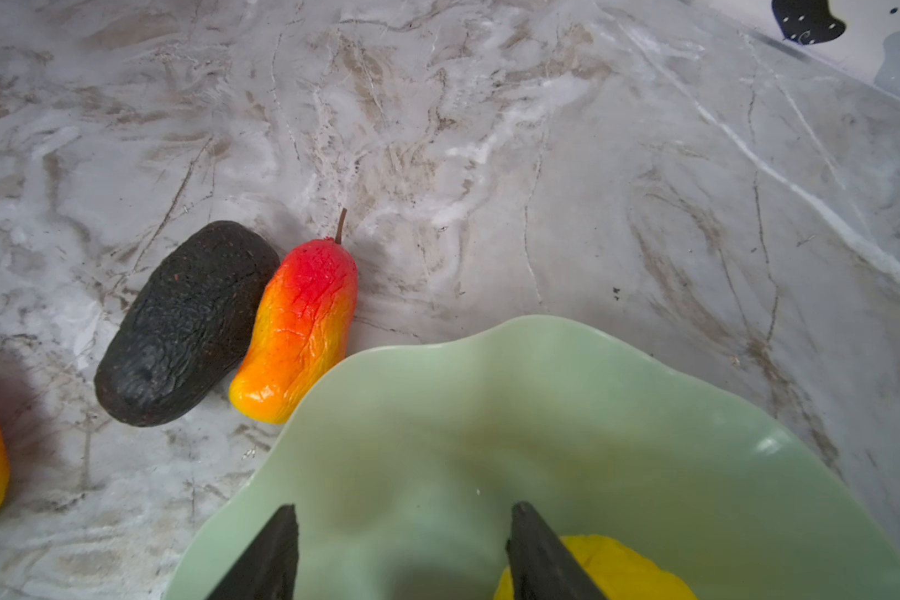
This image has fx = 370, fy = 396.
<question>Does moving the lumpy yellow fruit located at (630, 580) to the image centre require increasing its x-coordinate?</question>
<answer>no</answer>
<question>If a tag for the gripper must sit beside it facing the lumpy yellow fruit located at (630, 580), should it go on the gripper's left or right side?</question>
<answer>right</answer>
